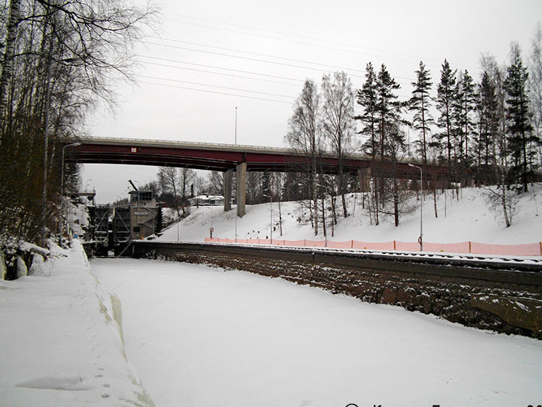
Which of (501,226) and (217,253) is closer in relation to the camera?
(501,226)

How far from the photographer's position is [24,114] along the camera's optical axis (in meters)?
11.7

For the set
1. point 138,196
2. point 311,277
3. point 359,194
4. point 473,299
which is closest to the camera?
point 473,299

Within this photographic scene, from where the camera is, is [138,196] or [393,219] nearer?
[393,219]

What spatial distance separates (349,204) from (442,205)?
1268 centimetres

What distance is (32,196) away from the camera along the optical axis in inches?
434

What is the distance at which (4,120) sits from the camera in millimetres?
8920

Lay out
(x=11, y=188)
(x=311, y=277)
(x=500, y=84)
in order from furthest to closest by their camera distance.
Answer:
(x=500, y=84) → (x=311, y=277) → (x=11, y=188)

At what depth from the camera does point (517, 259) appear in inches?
490

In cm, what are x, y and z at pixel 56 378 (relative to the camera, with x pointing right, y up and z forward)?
(-195, -159, 358)

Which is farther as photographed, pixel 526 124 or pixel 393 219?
pixel 393 219

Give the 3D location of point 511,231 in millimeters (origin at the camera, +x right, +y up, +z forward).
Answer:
(16297, -1873, 26330)

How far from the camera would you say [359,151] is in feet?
132

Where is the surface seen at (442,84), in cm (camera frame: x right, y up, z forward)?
(1747, 1213, 3990)

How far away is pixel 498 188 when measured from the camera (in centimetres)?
2911

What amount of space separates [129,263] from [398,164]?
116 feet

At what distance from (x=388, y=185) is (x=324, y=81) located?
39.4 ft

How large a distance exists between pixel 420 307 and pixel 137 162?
186ft

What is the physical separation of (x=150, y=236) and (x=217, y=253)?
119 feet

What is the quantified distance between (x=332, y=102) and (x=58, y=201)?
26.0 metres

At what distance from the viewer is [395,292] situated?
54.6 ft

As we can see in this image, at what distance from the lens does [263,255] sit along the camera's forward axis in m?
30.0

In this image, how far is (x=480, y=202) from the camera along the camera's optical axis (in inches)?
1312
